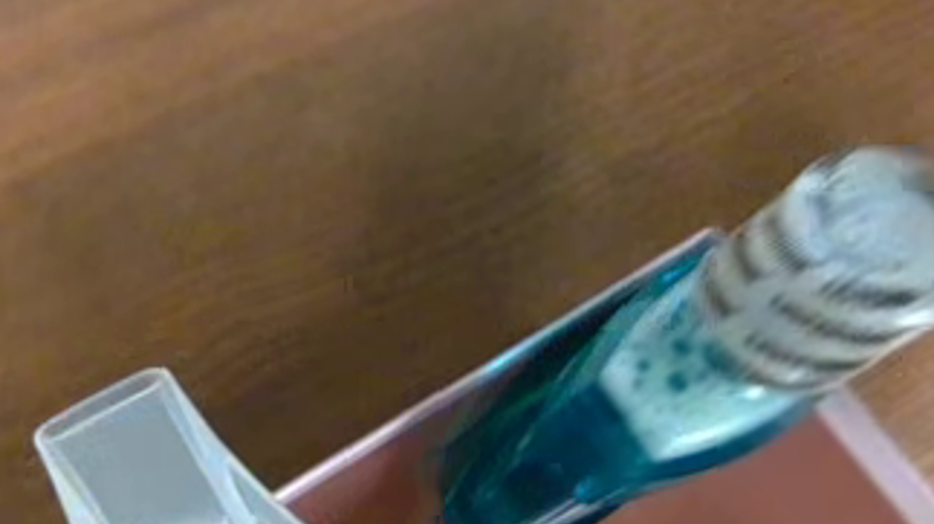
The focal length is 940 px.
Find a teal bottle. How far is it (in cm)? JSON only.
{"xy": [787, 302], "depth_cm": 14.8}
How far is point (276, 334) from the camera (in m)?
0.319
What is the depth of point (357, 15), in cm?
36.7
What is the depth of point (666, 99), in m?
0.369
